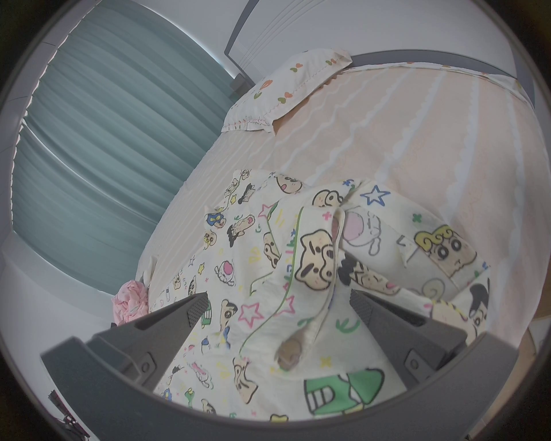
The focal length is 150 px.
As for the spot at <358, 191> and the spot at <304, 164>, the farther away is the spot at <304, 164>.
The camera sees the spot at <192, 164> at a depth of 1305 millimeters.
The distance separating the spot at <304, 164> and the spot at <335, 203> is roughly 112 millimeters.
The actual distance between the spot at <358, 191> and the spot at <195, 132> is close to 1559 millimeters.
The depth at the spot at <272, 169> is 270 millimeters.
The real-world distance between the spot at <225, 114> and the spot at <272, 169> is approximately 1444 millimeters.
